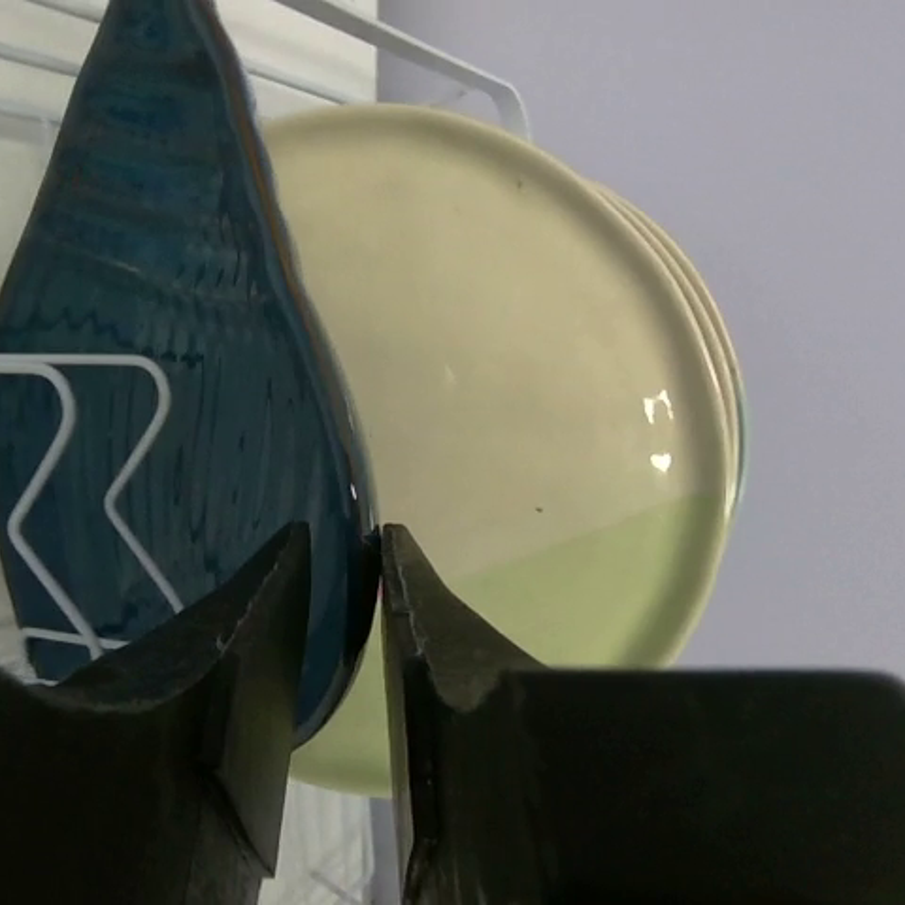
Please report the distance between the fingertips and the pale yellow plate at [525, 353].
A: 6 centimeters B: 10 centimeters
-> B
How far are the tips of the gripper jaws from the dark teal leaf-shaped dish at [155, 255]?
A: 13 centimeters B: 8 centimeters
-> B
